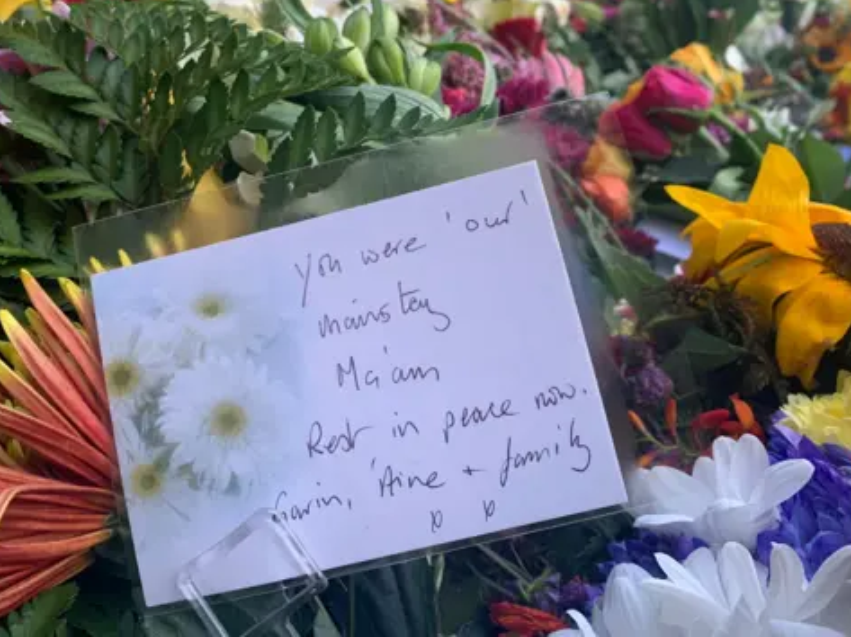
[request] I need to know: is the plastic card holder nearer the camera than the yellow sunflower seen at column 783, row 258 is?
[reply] Yes
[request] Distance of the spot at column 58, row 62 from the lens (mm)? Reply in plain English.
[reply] It's roughly 362 mm from the lens.
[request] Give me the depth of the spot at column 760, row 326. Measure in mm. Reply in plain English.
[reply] It's roughly 389 mm from the lens.
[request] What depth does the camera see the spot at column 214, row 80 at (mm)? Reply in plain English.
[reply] 354 mm.
